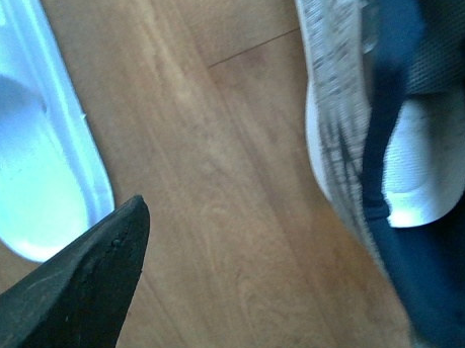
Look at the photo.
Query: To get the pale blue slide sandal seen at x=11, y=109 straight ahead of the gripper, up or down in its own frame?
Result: Down
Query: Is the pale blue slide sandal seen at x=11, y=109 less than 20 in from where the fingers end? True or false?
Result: True
